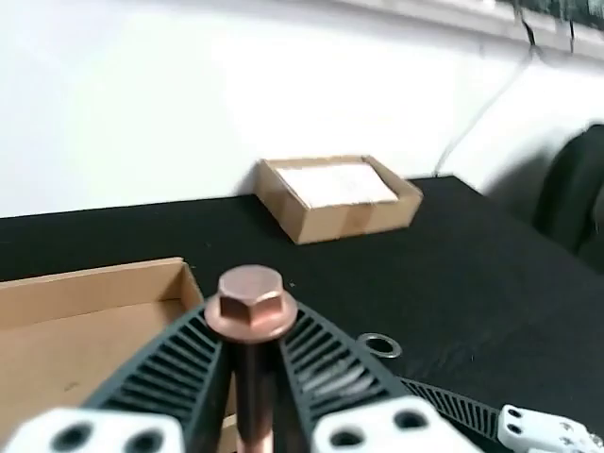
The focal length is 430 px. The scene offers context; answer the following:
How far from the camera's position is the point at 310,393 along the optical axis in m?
0.084

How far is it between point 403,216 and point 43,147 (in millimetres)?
442

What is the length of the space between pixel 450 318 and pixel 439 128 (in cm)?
36.4

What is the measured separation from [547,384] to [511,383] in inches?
1.50

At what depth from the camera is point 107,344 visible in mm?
337

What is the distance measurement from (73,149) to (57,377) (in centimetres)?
26.2

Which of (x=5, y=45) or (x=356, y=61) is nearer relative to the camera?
(x=5, y=45)

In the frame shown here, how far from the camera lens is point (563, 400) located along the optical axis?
38.4 cm

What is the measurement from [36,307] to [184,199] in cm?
24.9

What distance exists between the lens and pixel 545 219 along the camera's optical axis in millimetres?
787

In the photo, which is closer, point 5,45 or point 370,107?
point 5,45

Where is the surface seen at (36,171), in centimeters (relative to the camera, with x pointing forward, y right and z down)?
(46.4, -28.9, -5.8)

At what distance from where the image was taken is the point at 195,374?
0.090m

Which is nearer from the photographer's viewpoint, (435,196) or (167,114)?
(167,114)

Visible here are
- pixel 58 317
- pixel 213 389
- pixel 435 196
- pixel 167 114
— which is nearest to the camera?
pixel 213 389

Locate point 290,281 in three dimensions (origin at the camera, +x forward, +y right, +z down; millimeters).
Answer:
(456, -14, 61)

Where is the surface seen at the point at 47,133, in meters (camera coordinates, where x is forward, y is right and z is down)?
(0.449, -0.268, -0.095)

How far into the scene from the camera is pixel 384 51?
1.859 ft

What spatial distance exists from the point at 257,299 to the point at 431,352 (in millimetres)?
347

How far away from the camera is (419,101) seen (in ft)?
2.107

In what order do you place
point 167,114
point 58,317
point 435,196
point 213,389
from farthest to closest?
point 435,196
point 167,114
point 58,317
point 213,389

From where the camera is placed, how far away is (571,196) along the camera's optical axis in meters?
0.750

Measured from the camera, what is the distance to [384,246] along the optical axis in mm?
548
